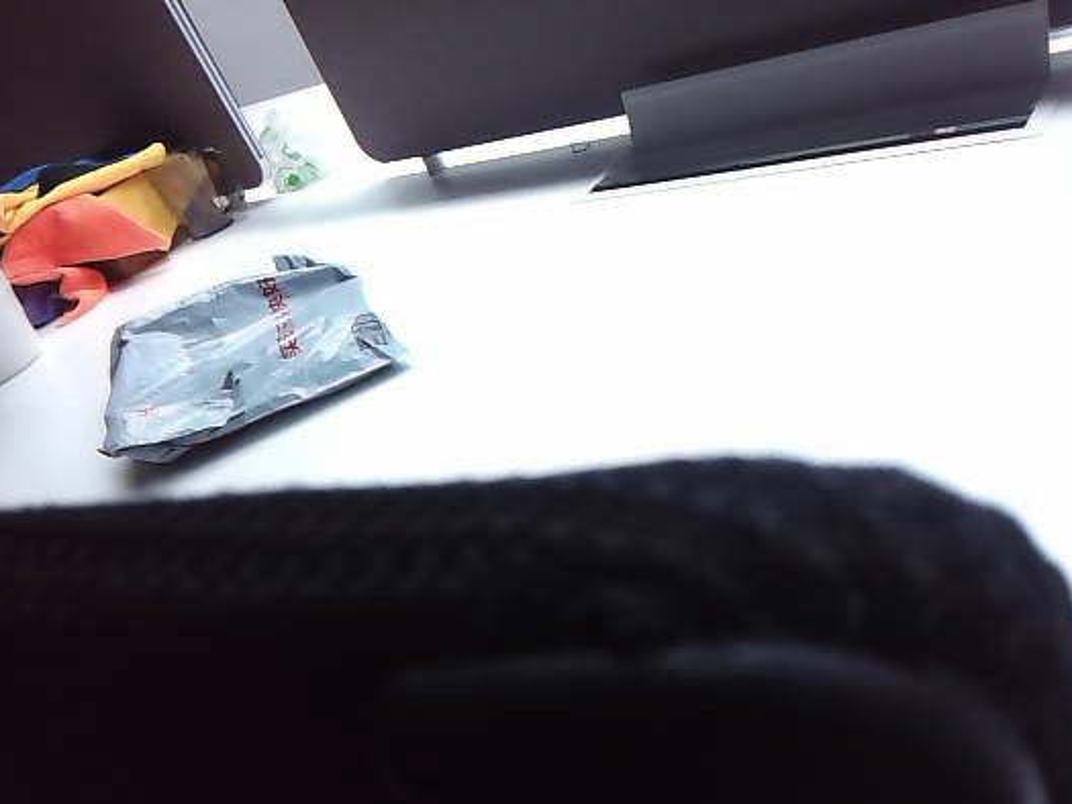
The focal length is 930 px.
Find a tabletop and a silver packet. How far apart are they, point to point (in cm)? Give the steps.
Tabletop: pixel (807, 329), depth ≈ 53.1 cm
Silver packet: pixel (246, 347), depth ≈ 71.1 cm
Difference in the image plane ≈ 39.2 cm
Depth difference = 71.1 - 53.1 = 18.0 cm
Total distance = √(difference in the image plane² + depth difference²) = √(39.2² + 18.0²) = 43.1 cm
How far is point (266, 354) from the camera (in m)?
0.702
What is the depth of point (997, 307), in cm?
48.2
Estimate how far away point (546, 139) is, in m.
1.037
